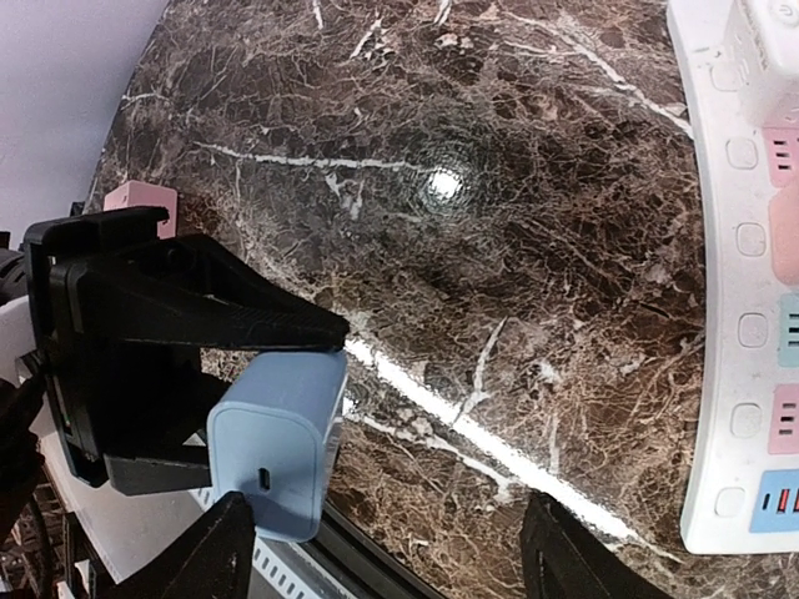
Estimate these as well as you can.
If the camera were focused on the pink charger at (137, 192), would switching to the white power strip at (728, 523) mean focusing farther away?
no
With left and right reversed by mistake, which of the pink charger at (137, 192) or the white power strip at (728, 523) would be picked as 'the one on the left'?
the white power strip
If this were one lens of a stereo pair, which would show the larger disparity between left and right images: the white power strip at (728, 523) or the pink charger at (137, 192)?
the white power strip
Which way, rightward or leftward in the camera's view, must the white power strip at (728, 523) be slid to knock into the pink charger at (137, 192)?
leftward
